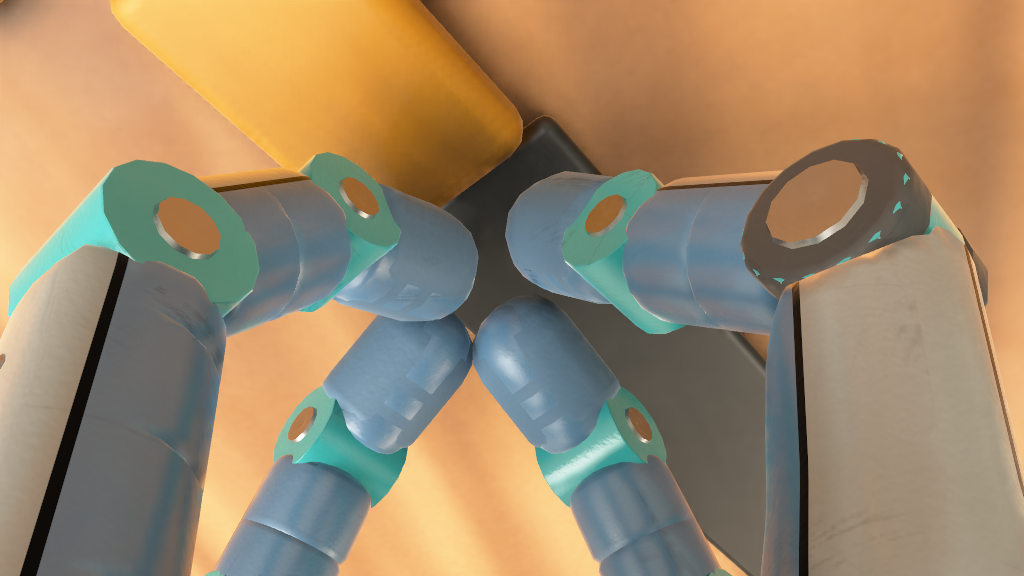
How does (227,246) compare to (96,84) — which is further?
(96,84)

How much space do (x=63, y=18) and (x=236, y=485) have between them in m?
0.10

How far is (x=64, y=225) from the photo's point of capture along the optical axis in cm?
7.0

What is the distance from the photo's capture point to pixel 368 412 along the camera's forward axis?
0.384ft

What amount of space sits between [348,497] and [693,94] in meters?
0.07

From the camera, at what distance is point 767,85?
12.4 centimetres

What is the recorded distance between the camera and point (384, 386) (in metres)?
0.12

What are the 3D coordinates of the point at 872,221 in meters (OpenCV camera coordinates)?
(0.027, -0.005, 0.065)

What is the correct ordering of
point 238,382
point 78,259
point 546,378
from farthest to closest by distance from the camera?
point 238,382, point 546,378, point 78,259

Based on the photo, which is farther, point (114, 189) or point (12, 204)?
point (12, 204)

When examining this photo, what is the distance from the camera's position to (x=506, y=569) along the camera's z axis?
19.3cm

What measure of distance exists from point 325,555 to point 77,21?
78mm

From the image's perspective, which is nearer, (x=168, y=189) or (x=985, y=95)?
(x=168, y=189)

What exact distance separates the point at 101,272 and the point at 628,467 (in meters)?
0.07

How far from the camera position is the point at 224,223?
0.08m

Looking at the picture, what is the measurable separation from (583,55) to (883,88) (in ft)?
0.14

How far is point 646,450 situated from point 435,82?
0.06 m

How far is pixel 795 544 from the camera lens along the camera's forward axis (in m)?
0.05

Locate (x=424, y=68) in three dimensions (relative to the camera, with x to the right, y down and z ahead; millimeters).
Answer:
(-11, -28, 111)

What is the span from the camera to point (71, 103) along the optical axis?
4.85 inches

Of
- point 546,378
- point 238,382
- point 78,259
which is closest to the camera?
point 78,259

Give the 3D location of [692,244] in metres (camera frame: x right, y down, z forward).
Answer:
(0.017, -0.004, 0.081)

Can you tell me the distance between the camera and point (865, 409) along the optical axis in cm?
5.6
